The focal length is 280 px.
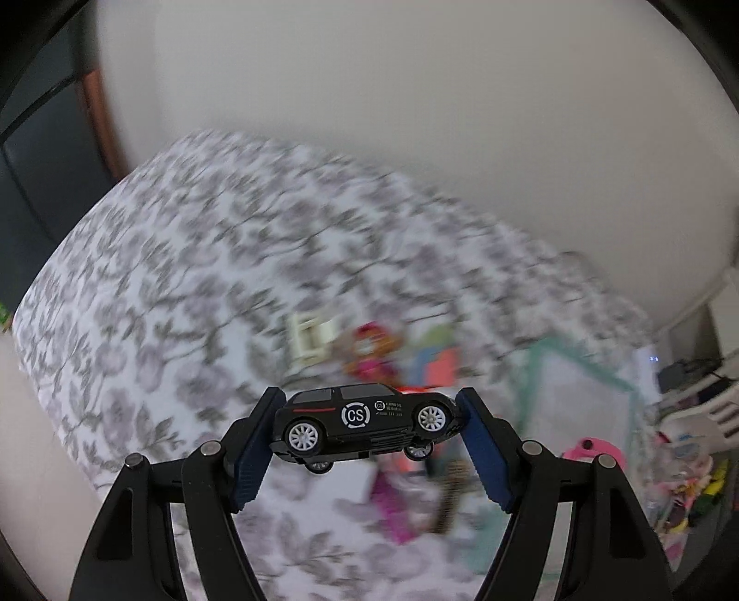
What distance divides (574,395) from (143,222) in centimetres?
73.9

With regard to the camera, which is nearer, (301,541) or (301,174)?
(301,541)

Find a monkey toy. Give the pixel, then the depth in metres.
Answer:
(369, 351), 0.275 metres

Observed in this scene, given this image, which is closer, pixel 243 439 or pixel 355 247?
pixel 243 439

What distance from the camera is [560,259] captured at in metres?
0.43

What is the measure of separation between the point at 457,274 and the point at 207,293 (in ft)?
1.09

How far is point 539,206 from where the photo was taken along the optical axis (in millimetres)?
432

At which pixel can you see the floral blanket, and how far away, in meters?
(184, 277), 0.323 meters

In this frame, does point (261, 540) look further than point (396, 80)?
No

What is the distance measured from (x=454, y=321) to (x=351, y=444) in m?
0.28

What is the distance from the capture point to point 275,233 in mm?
378

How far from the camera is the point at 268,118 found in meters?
0.50

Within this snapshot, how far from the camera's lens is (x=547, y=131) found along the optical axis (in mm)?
323

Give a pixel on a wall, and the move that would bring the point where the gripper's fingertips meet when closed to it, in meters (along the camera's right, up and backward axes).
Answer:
[369,115], offset (0.003, 0.413, -0.304)

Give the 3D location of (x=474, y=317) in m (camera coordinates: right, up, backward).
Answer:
(0.136, 0.000, -0.346)

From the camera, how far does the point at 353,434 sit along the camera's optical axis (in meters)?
0.09

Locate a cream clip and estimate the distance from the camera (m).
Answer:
[309,340], 0.281 m

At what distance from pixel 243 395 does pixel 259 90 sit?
62.8 centimetres

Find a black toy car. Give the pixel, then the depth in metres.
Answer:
[364, 418], 0.089 metres

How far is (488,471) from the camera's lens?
2.86 inches

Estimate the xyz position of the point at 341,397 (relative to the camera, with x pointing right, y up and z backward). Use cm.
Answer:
(-0.9, -2.8, -9.7)

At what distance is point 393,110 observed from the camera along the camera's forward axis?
16.20 inches
